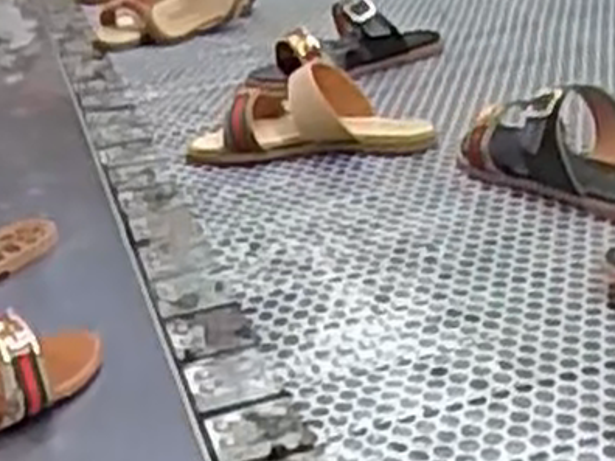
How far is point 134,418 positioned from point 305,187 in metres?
0.397

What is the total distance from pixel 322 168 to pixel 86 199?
208mm

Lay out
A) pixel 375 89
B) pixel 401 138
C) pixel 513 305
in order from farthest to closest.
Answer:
pixel 375 89 > pixel 401 138 > pixel 513 305

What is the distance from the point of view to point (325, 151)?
112.3 cm

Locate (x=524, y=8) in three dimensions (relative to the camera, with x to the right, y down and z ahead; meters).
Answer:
(0.267, -0.274, 1.506)

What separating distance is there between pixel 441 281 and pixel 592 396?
0.590 feet

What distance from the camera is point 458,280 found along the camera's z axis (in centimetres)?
87.1

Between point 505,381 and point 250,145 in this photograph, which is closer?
point 505,381

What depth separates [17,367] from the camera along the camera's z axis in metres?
0.719

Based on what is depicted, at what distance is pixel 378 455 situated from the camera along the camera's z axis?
0.692 meters

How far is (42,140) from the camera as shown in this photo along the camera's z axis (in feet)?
3.998

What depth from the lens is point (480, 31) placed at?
4.820 feet

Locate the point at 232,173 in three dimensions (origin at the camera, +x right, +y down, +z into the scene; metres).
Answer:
(-0.069, -0.053, 1.126)

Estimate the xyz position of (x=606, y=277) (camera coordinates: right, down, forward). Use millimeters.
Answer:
(198, 30, 823)

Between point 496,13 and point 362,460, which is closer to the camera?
point 362,460

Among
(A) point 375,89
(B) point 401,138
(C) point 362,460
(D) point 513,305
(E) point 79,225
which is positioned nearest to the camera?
(C) point 362,460

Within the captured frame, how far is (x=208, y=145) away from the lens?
1.191 meters

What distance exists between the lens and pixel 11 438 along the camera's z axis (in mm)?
703

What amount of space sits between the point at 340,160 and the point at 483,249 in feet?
0.747

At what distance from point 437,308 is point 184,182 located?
1.201 ft

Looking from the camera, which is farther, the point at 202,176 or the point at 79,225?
the point at 202,176

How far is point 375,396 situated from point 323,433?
0.158ft

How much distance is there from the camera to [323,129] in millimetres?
1152
